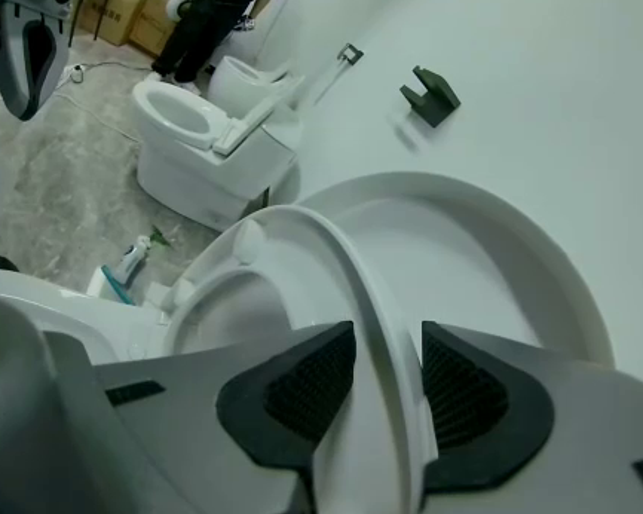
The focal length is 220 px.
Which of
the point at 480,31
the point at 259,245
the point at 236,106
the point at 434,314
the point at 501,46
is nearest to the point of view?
the point at 434,314

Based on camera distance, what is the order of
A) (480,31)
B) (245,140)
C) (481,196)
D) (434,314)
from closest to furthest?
(481,196) → (434,314) → (480,31) → (245,140)

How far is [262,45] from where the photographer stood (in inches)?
70.27

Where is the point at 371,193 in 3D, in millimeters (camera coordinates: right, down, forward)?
(45, -57, 194)

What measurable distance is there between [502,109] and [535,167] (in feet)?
0.594

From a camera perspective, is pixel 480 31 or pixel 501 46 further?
pixel 480 31

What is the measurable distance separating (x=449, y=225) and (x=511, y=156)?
324 millimetres

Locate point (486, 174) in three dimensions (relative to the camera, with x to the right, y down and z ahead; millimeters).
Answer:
(308, -151, 326)

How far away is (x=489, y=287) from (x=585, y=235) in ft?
0.855

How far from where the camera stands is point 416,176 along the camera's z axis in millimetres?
154

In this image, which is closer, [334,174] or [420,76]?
[420,76]

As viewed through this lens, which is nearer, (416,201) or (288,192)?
(416,201)

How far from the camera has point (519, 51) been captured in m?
0.265

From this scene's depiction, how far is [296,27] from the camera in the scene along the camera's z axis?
1.640 m

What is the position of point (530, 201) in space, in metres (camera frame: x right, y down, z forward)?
(0.334, -0.079, 0.251)

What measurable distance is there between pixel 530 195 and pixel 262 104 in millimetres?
1077

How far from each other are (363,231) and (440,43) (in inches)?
36.05

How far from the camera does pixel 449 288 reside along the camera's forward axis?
14.1 cm

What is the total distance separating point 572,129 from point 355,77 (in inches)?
48.01

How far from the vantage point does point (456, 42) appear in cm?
45.3

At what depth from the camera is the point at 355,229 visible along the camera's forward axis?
8.15 inches

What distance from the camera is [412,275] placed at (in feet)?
0.541

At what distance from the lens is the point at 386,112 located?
668 mm
